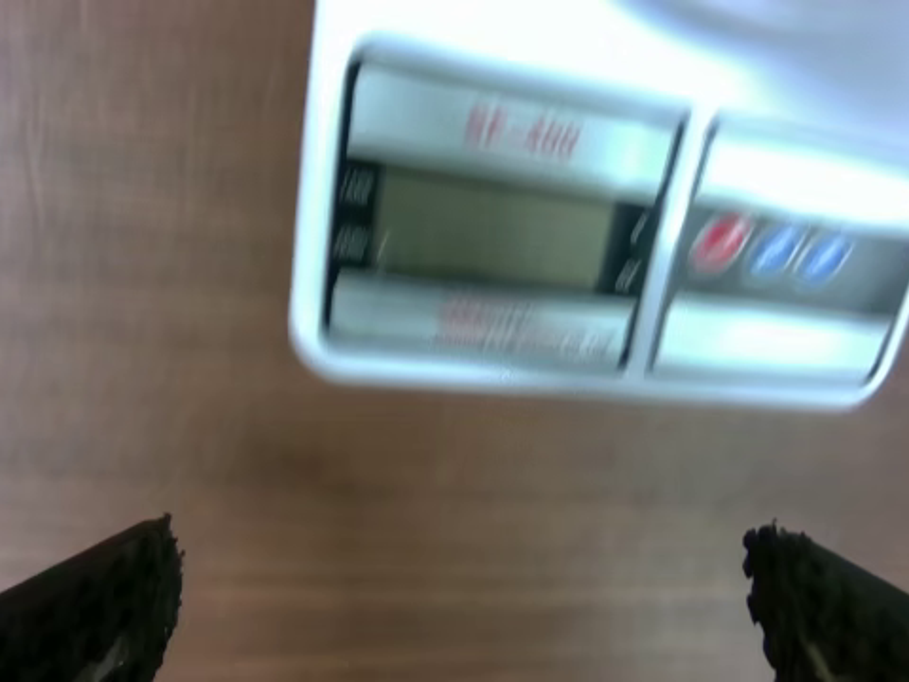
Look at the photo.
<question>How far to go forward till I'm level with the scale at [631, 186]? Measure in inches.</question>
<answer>2.2 in</answer>
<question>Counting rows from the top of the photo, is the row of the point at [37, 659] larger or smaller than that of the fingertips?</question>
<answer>Larger</answer>
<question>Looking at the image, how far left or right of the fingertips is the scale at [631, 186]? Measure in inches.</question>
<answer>1.3 in to the right</answer>
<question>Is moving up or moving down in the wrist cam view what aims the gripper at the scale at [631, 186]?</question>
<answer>Up</answer>
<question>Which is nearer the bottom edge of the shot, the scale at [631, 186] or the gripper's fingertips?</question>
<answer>The gripper's fingertips</answer>
